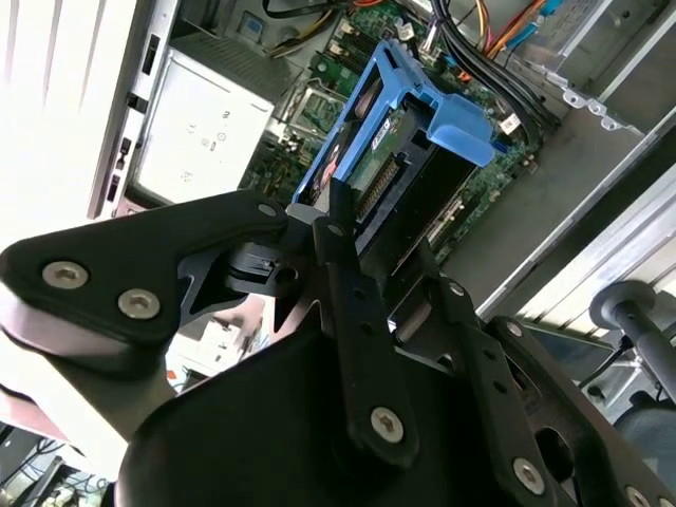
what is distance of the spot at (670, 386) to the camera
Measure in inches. 19.3 in
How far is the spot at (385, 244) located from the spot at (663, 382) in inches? 21.3 in
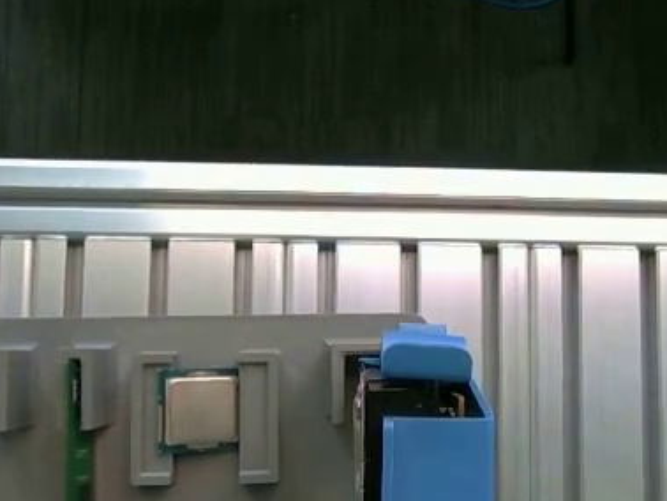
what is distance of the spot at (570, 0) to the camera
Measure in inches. 45.8 in
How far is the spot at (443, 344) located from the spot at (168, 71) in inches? 44.2 in
